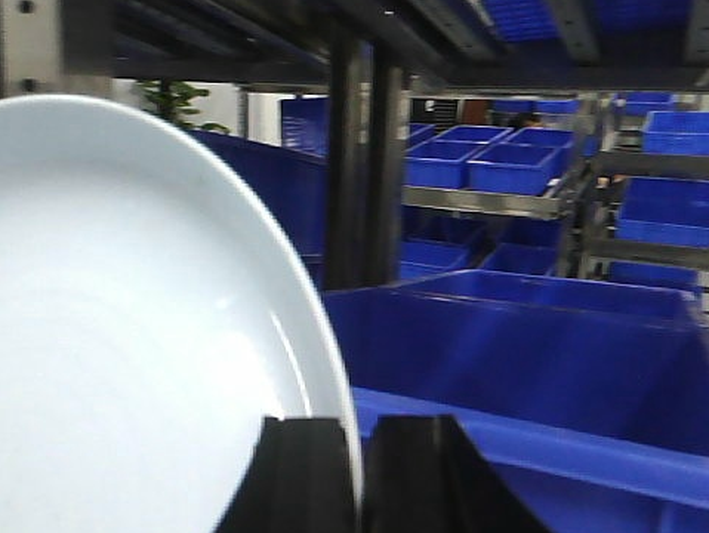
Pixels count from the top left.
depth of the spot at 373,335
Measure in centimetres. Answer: ~80.3 cm
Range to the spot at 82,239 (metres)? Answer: ~0.157 m
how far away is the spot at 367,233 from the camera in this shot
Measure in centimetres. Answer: ~96.1 cm
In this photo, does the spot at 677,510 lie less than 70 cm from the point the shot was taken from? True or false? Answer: true
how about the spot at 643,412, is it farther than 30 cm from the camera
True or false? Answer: true
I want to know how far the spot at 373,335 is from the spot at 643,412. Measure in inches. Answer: ~11.0 in
